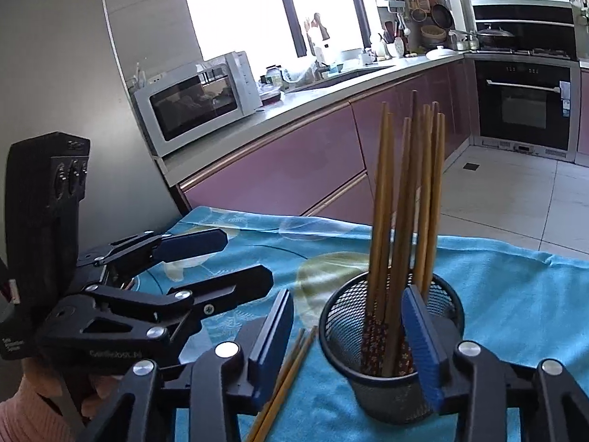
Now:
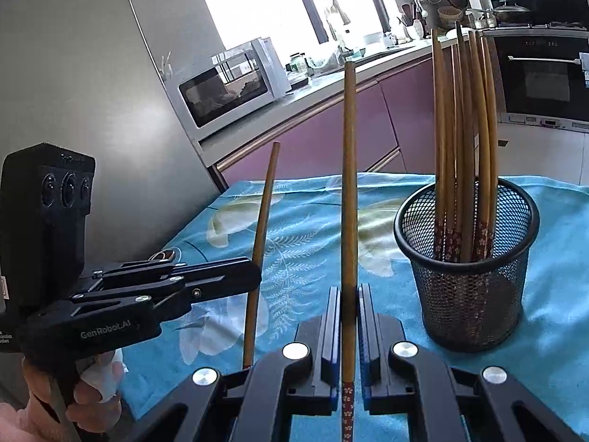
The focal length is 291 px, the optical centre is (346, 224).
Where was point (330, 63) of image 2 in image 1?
[305, 78]
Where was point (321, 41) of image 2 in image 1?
[299, 54]
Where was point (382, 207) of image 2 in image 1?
[330, 260]
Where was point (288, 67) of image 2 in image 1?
[262, 79]
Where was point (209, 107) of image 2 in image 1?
[178, 121]
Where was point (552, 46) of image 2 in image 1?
[532, 73]
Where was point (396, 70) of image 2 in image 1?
[370, 91]
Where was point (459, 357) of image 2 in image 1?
[386, 427]
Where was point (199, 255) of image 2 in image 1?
[155, 285]
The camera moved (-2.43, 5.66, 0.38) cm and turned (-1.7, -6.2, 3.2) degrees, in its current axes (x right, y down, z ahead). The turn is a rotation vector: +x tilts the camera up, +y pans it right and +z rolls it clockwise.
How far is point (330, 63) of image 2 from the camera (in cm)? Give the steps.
Same point in image 1: (305, 78)
Lens distortion: too large to triangulate
Depth ≈ 144.1 cm
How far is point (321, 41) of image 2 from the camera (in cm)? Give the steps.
Same point in image 1: (299, 54)
Lens distortion: too large to triangulate
Depth ≈ 161.3 cm
